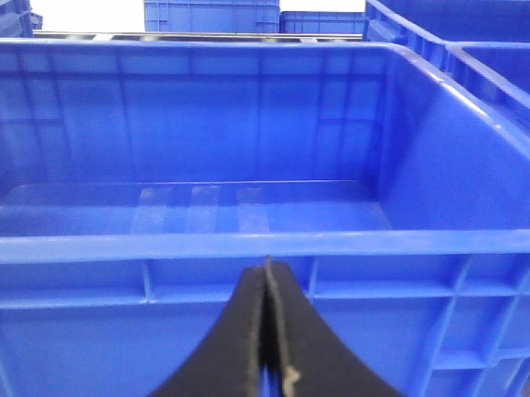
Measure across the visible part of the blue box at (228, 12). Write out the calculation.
Physical size: about 43.4 cm
Endpoints: (144, 11), (278, 14)
Size in the image = sqrt((278 - 144)^2 + (14 - 11)^2) = 134 px
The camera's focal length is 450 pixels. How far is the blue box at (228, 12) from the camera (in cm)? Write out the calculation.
Distance = focal length * physical size / size in the image = 450 * 43.4 / 134 = 145.7 cm
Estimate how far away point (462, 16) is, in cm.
77.4
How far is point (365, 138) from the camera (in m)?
0.51
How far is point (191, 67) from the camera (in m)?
0.46
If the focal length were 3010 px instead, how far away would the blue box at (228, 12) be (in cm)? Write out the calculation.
Distance = focal length * physical size / size in the image = 3010 * 43.4 / 134 = 974.9 cm
